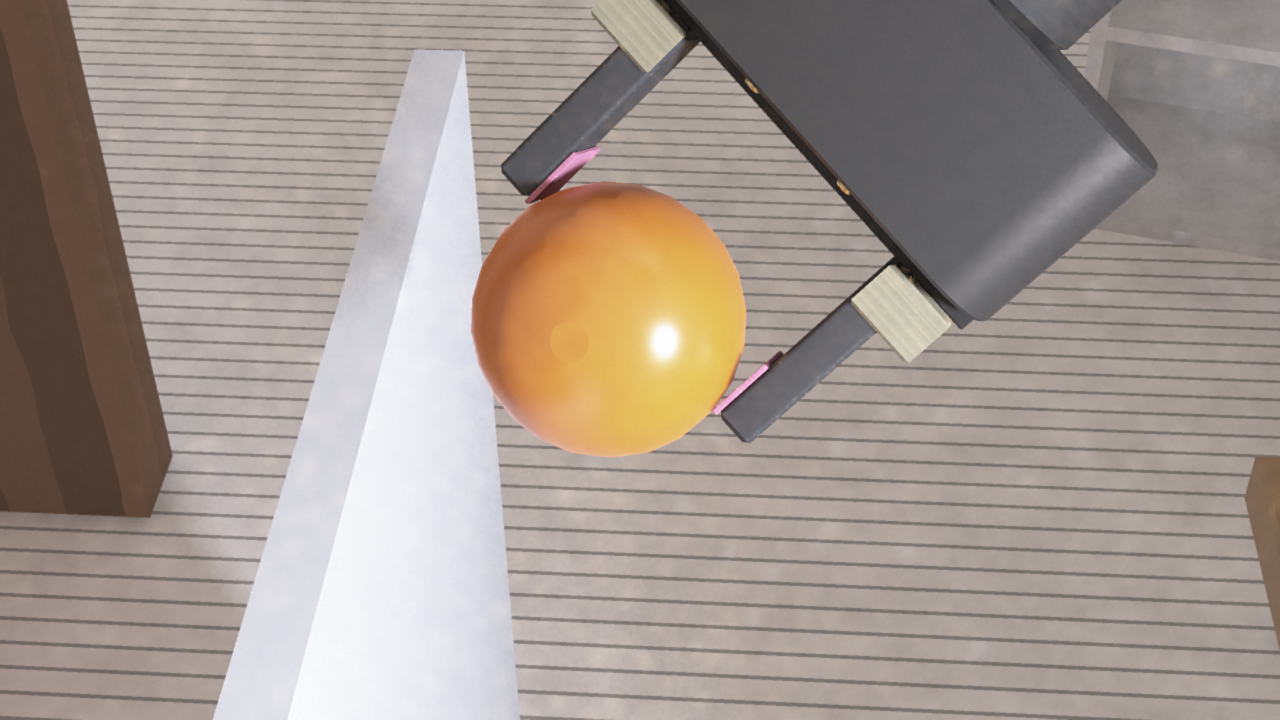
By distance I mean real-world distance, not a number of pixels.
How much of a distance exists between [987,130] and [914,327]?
54 mm

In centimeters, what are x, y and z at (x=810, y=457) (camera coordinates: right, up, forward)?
(15.4, -8.8, 176.8)

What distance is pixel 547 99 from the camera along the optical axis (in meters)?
2.222

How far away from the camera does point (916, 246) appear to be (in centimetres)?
47.3

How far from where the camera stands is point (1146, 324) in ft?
6.250

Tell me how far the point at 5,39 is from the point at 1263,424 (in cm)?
113.8

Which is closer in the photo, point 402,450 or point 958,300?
point 958,300

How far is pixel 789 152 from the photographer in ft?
7.008

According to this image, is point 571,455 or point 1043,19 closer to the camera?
point 1043,19

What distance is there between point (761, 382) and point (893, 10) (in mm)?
102

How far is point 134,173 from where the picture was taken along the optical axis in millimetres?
2122

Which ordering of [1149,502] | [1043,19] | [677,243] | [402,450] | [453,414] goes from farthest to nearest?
[1149,502], [453,414], [402,450], [677,243], [1043,19]

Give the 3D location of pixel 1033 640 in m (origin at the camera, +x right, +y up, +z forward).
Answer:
(0.323, -0.230, 1.600)

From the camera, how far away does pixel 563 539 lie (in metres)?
1.694

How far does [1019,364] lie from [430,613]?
1.204 meters

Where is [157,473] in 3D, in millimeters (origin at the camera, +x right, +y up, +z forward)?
(-428, -101, 1732)

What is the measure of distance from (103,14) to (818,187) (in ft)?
3.034

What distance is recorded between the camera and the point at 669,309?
0.486 m

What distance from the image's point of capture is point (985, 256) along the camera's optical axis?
0.470m

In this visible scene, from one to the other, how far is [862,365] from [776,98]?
1.401 m

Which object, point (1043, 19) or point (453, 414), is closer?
point (1043, 19)

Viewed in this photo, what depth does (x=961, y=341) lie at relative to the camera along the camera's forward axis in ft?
6.198

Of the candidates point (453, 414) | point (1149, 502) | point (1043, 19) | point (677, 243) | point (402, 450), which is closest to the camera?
point (1043, 19)
